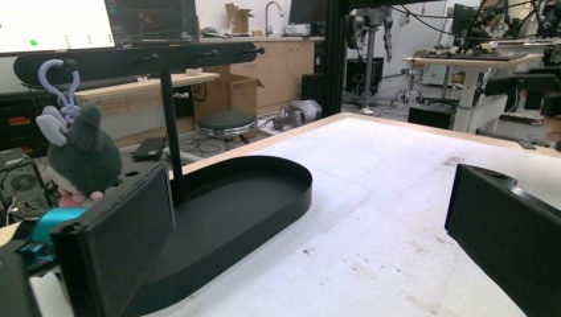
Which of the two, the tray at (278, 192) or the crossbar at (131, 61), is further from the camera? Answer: The tray lies farther out.
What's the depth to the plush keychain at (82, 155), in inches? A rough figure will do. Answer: Looks like 9 inches.
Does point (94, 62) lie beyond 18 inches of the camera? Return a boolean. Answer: false
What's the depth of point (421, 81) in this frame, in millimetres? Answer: Maybe 4421 millimetres.
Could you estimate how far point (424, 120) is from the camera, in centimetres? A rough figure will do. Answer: Point (424, 120) sits about 214 centimetres away.
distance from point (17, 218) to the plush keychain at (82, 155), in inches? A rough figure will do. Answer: Just about 54 inches.
